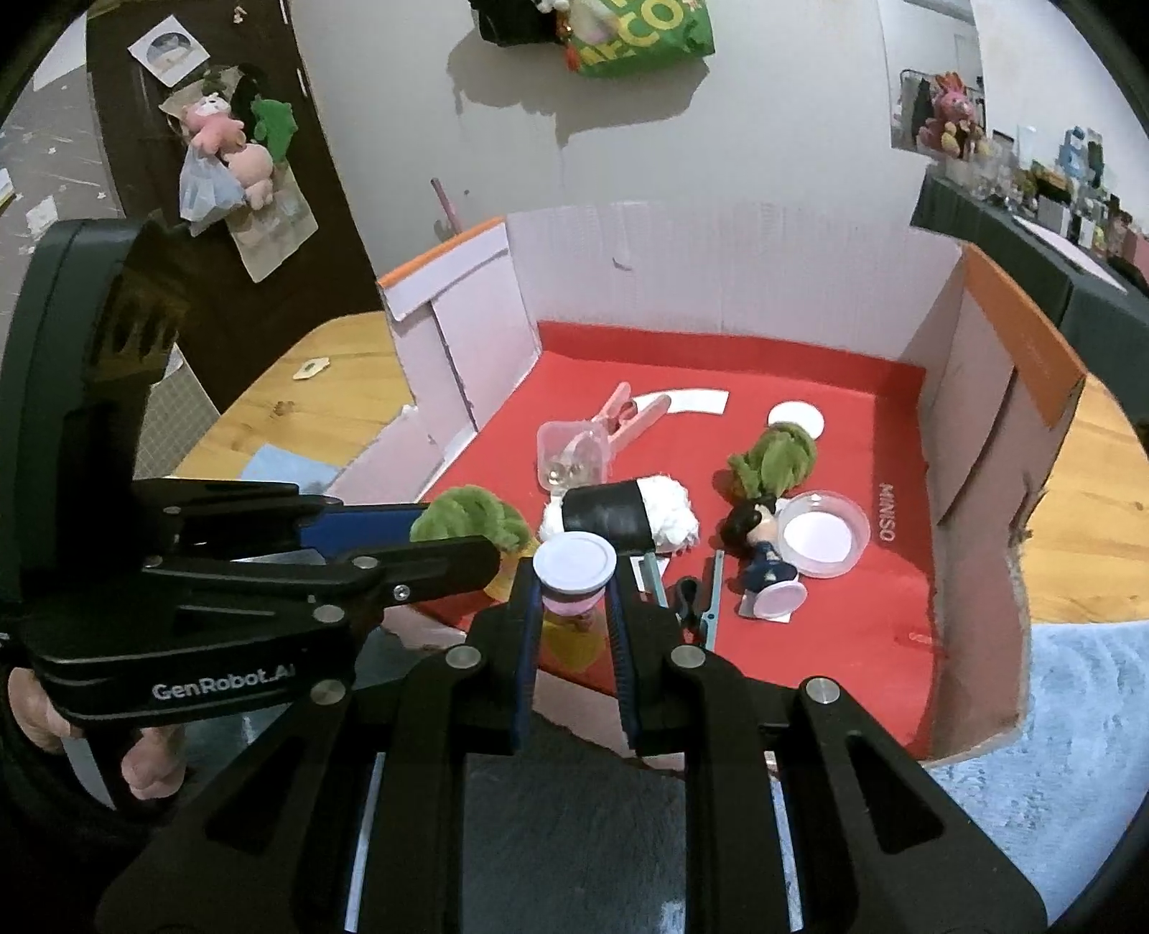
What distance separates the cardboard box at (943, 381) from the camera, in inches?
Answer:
The depth is 7.0 in.
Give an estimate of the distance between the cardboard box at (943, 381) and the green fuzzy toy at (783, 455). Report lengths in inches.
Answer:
Best guess: 4.8 in.
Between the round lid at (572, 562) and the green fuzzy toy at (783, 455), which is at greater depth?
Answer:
the green fuzzy toy
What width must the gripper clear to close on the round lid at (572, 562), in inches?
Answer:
Around 0.8 in, I'd say.
